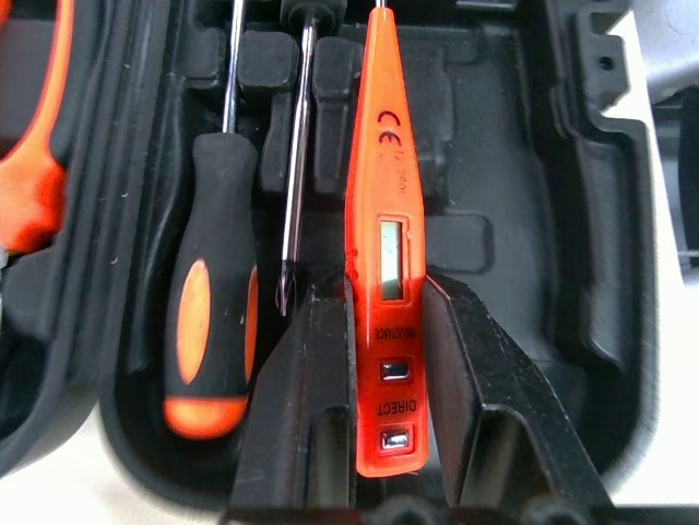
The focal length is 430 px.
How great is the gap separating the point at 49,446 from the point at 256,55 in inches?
4.76

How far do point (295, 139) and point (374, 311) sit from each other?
61mm

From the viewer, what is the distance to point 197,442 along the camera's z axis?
11.2 cm

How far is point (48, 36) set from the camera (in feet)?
0.43

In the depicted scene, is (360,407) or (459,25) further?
(459,25)

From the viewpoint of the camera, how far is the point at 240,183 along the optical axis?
12.1cm

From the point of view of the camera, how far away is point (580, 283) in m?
0.12

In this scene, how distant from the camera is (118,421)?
0.10m

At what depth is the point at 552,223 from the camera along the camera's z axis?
134 mm

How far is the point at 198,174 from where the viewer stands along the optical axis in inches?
4.74

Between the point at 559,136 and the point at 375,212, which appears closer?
the point at 375,212

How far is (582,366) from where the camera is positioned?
0.397 feet

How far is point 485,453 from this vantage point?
2.43 inches

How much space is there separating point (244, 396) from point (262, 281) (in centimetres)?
3.4

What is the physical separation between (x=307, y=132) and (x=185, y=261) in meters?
0.05

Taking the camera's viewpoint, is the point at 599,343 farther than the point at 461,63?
No

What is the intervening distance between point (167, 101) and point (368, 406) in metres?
0.10

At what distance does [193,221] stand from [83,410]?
57mm

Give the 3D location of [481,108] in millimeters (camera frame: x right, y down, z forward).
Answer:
(44, -52, 143)

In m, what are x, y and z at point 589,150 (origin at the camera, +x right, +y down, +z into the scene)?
(0.069, -0.032, 0.121)

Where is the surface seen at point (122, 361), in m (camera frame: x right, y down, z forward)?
(-0.056, 0.024, 0.106)
